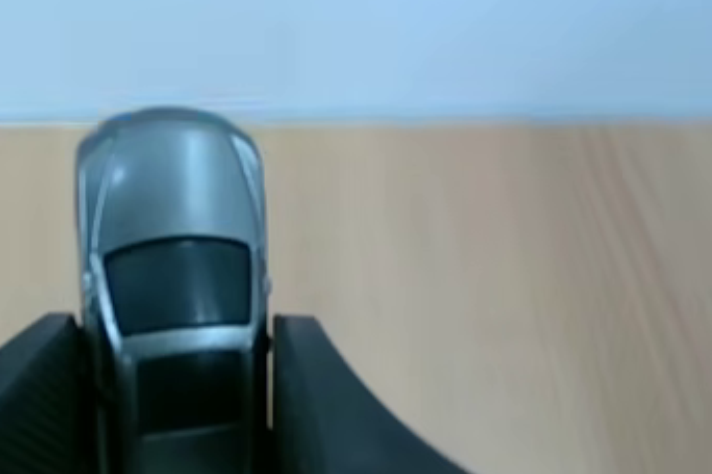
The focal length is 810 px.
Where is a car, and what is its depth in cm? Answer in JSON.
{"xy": [169, 177], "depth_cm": 11.2}
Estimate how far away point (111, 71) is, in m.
0.32
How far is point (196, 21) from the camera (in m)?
0.29
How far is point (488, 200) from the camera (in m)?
0.36
